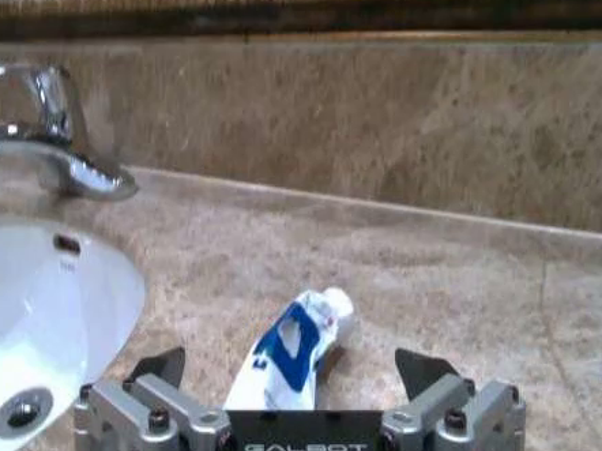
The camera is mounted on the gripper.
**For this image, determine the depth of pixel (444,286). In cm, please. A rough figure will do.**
35 cm

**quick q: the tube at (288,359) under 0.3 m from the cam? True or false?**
true

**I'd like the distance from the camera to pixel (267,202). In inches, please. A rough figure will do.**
19 in

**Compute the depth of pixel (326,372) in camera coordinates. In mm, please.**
281 mm

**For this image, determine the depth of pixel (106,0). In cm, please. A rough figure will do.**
53 cm

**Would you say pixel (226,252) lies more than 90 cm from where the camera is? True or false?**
false

